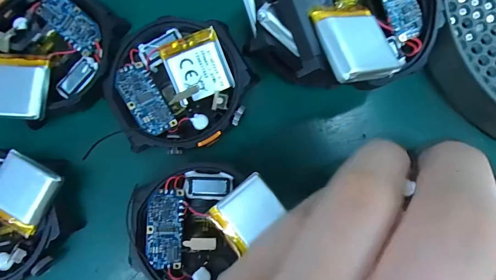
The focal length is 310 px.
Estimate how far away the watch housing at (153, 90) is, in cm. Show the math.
Opposite edges: (105, 80), (259, 80)
Physical span ≈ 5.6 cm
Apparent span = 259 - 105 = 154 px
Depth = focal length · physical span / apparent span = 310 · 5.6 / 154 = 11.3 cm
